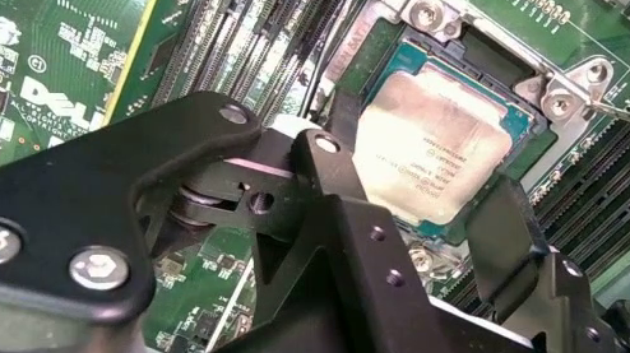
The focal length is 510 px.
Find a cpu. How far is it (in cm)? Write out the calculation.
Pixel: (426, 145)
Edge pixels: (366, 107), (489, 177)
Span in pixels = √((489 - 366)² + (177 - 107)²) = 142 px
True span ≈ 4.4 cm
Depth = focal length × true span / span in pixels = 510 × 4.4 / 142 = 15.8 cm
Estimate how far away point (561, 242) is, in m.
0.175
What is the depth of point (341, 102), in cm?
14.0
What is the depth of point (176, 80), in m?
0.146
